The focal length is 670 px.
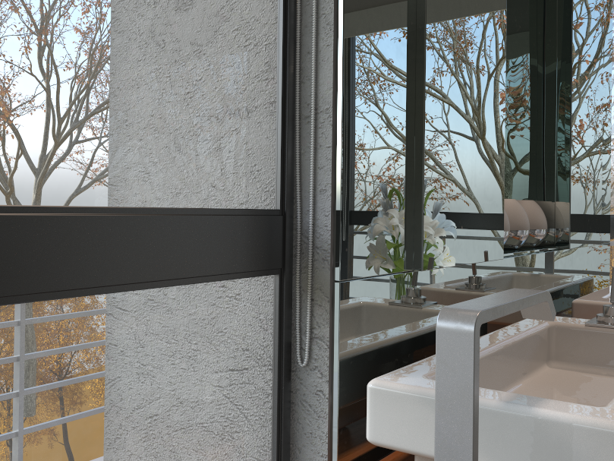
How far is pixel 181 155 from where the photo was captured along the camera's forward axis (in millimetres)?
5379

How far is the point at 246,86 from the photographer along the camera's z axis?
5.18 m

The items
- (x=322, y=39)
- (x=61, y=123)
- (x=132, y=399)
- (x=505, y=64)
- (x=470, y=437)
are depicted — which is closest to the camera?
(x=470, y=437)

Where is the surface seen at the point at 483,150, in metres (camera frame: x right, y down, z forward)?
(0.36, -0.16, 1.34)

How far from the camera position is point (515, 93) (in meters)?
1.97

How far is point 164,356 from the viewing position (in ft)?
16.4

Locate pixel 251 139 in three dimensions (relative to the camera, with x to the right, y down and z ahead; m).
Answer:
(-0.44, -0.72, 5.33)

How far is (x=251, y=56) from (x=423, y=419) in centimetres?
466

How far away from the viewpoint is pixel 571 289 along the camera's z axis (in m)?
1.98

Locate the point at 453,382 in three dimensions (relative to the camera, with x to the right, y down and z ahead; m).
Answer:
(0.14, 0.14, 0.64)

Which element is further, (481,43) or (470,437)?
(481,43)

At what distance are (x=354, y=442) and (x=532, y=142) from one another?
4.11 feet

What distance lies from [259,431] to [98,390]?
171 feet

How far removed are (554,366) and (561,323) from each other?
90mm

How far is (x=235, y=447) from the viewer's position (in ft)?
15.0

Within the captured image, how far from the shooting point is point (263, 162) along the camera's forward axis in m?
5.19

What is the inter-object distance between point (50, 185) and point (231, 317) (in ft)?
7.75

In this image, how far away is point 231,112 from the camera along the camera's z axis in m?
5.33

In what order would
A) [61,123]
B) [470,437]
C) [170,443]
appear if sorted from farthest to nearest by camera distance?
1. [61,123]
2. [170,443]
3. [470,437]

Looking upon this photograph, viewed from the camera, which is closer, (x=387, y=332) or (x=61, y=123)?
(x=387, y=332)

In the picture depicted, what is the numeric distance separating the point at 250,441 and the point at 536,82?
3.33 meters

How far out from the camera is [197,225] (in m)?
0.84

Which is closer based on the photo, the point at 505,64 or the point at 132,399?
the point at 505,64
